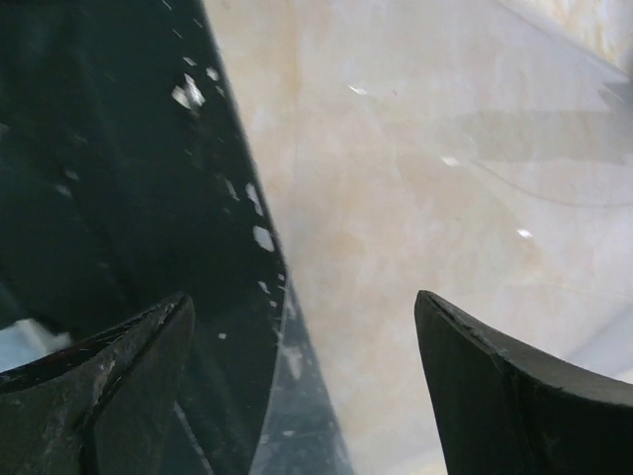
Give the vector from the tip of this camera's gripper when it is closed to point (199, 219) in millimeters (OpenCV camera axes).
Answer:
(-38, -28, 6)

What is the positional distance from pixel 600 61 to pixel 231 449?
336 millimetres

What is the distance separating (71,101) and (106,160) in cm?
1.9

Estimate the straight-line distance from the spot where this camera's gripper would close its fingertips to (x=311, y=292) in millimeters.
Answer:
45

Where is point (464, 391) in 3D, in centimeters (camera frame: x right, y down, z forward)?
(3.5, 3.6, 10.1)

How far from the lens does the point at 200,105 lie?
0.488ft

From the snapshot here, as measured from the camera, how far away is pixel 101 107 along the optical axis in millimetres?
129

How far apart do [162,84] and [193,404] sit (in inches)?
4.66

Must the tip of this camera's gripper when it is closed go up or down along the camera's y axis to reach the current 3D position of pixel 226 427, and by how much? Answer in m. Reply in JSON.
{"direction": "down", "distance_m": 0.058}

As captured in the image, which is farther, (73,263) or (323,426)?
(323,426)

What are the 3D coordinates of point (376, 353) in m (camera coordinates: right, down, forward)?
(0.032, 0.061, 0.225)

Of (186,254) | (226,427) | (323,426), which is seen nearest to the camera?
(186,254)

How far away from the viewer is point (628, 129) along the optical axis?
0.34 metres

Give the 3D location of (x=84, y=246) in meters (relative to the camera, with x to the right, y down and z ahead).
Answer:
(-0.072, 0.003, 0.133)

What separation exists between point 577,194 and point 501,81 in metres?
0.13

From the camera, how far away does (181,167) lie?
148 millimetres

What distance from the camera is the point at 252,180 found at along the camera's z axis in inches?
6.55

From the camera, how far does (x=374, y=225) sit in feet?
0.68

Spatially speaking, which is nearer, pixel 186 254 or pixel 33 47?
pixel 33 47

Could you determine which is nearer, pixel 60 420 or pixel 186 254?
pixel 60 420

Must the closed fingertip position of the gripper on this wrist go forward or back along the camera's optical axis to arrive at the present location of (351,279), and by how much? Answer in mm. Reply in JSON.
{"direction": "forward", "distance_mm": 57}

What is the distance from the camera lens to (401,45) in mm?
195

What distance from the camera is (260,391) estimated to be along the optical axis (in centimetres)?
18.6

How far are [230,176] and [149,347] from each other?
75 millimetres

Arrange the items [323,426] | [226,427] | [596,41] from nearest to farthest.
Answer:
[226,427] < [323,426] < [596,41]

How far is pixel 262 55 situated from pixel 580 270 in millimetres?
309

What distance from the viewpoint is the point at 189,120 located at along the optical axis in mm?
147
